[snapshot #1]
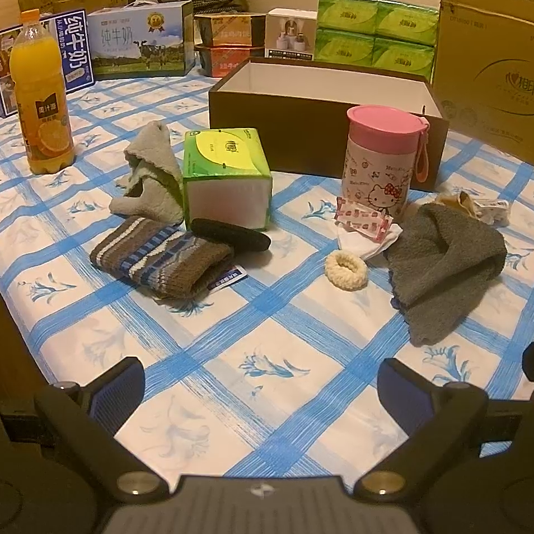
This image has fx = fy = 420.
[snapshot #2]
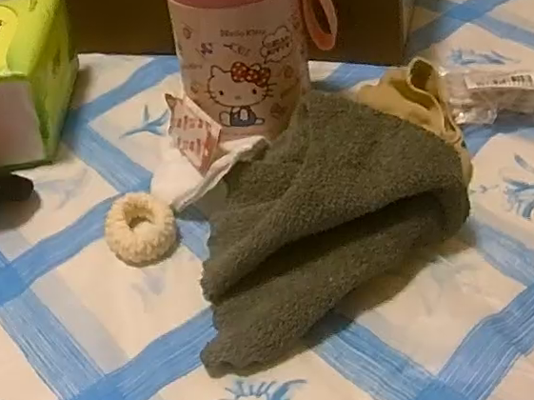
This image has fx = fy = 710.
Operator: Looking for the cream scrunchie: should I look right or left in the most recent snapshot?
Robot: left
